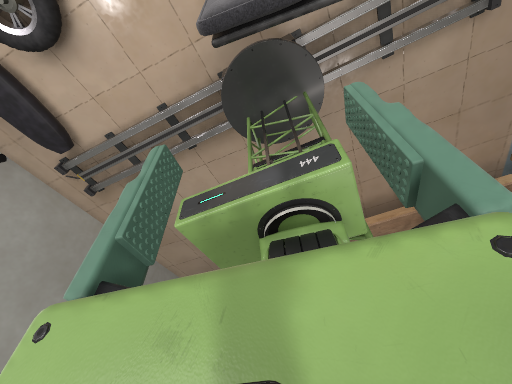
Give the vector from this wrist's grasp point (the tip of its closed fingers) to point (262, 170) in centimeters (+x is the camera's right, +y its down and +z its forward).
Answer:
(1.4, -0.8, 33.2)

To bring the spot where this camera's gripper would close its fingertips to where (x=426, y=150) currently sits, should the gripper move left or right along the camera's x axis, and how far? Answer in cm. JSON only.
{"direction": "right", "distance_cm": 5.4}

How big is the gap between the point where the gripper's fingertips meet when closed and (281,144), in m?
1.511

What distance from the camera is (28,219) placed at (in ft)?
5.195

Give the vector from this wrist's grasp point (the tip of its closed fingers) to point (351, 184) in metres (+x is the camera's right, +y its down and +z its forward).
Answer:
(0.168, 0.021, 0.278)

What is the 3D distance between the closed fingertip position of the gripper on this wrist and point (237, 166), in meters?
1.593

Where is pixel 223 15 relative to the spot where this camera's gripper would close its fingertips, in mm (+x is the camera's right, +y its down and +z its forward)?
(-59, -291, 301)

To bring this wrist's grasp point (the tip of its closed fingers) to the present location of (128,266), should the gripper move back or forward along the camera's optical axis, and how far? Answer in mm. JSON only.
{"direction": "back", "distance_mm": 45}

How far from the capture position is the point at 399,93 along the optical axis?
1.415m

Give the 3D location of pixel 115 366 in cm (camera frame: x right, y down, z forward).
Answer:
(-2.6, 3.2, 4.4)

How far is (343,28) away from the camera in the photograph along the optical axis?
1187 mm

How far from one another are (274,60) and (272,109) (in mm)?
218

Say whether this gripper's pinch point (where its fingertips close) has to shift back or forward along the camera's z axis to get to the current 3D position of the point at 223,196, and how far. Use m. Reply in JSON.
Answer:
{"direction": "forward", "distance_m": 0.329}

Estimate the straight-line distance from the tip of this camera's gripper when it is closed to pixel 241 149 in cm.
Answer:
151.2

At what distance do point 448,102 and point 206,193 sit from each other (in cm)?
169.1

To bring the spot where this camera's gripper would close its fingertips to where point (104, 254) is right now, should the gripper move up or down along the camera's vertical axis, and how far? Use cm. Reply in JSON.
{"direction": "down", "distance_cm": 5.7}

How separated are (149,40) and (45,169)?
3.984 ft

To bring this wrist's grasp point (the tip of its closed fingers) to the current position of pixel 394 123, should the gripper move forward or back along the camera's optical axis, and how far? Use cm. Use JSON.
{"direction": "back", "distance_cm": 5.3}

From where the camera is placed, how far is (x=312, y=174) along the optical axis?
0.407 m

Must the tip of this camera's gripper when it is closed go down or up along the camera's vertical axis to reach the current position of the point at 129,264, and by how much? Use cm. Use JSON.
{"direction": "down", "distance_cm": 6.4}
